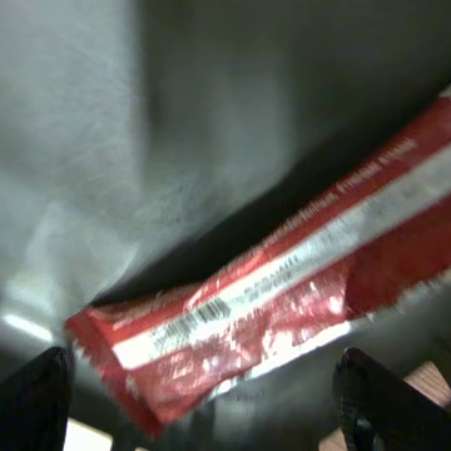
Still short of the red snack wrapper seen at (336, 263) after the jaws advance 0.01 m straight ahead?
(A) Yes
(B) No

(A)

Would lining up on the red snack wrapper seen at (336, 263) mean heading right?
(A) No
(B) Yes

(B)

